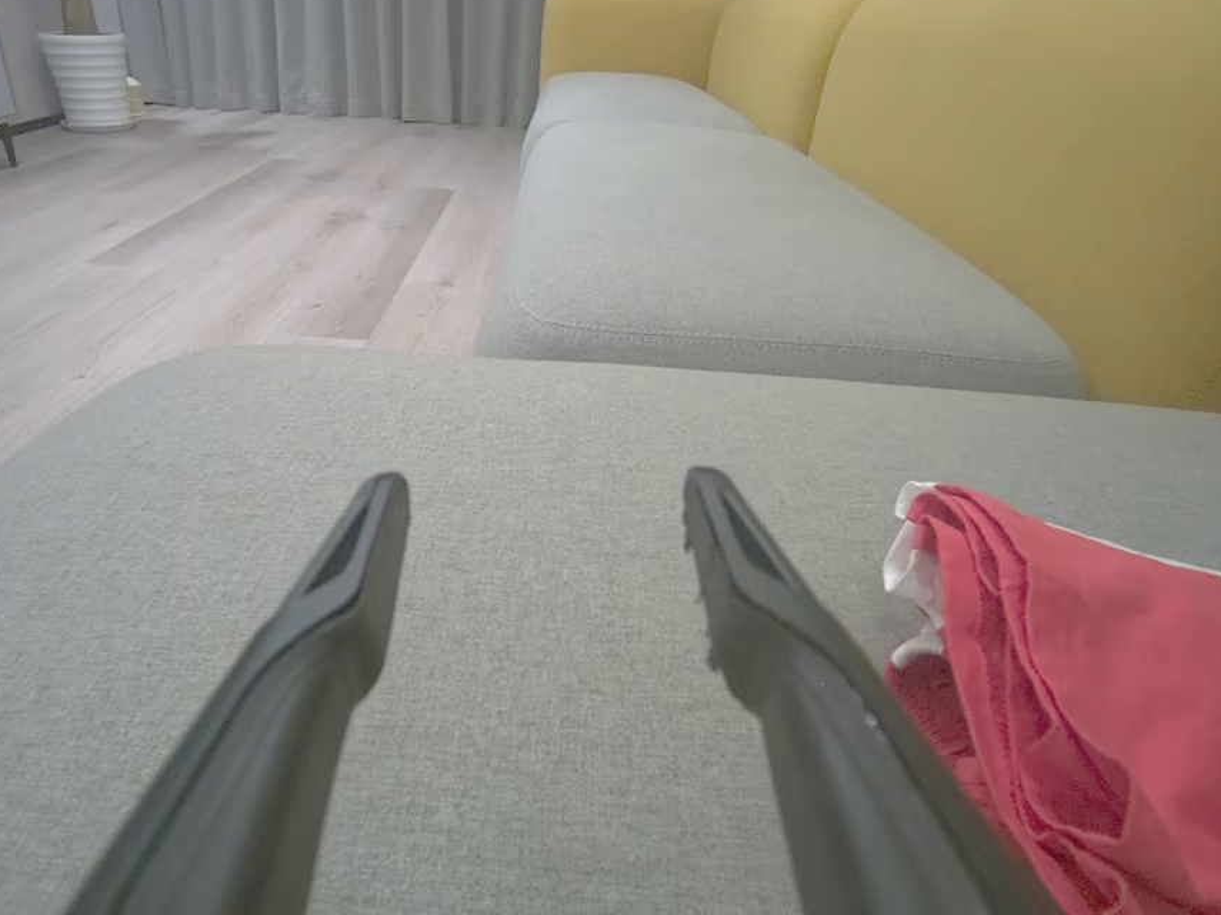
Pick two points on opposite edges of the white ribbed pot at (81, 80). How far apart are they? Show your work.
Real span: about 27.6 cm
Edges: (55, 84), (126, 76)
Span in the image = sqrt((126 - 55)^2 + (84 - 76)^2) = 71 px
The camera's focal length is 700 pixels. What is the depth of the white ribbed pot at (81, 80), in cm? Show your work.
Depth = focal length * real span / span in the image = 700 * 27.6 / 71 = 272.1 cm
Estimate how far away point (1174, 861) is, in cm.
13.5
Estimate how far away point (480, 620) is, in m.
0.26
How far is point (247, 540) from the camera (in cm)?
29.1
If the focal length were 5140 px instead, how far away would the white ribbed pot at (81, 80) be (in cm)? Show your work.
Depth = focal length * real span / span in the image = 5140 * 27.6 / 71 = 1998.1 cm
